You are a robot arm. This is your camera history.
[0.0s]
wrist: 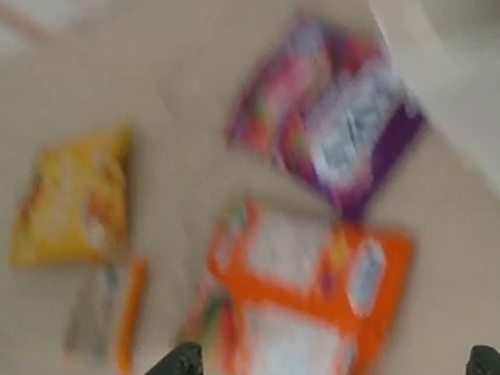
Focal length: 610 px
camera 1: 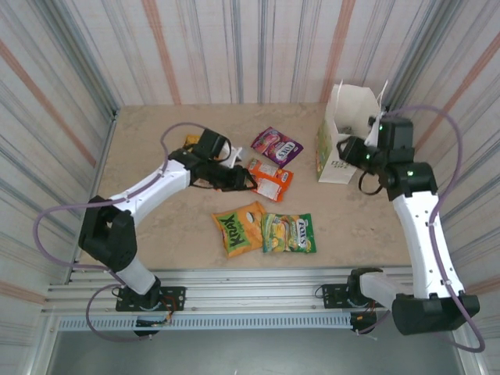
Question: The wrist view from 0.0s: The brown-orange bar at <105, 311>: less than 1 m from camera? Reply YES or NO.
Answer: YES.

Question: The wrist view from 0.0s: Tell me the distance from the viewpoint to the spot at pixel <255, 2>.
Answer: 0.583 m.

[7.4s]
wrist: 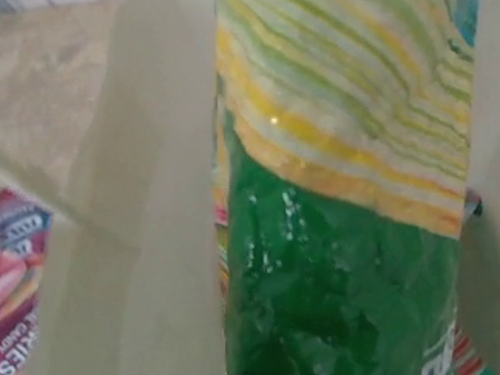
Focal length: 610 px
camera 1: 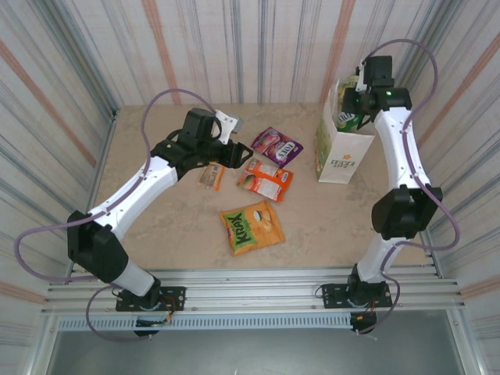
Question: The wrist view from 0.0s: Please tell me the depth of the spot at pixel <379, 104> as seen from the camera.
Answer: 0.435 m.

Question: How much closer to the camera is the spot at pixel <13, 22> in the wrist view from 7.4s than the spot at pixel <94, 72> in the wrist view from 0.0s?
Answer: 0.211 m.

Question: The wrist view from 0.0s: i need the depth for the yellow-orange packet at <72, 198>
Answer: 0.626 m.

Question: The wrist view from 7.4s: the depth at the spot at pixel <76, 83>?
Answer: 0.465 m.

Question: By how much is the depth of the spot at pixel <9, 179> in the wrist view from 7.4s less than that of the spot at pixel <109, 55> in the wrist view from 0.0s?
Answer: 0.261 m.

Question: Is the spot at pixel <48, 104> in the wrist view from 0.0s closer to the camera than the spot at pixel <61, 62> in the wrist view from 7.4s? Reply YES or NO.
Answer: NO.

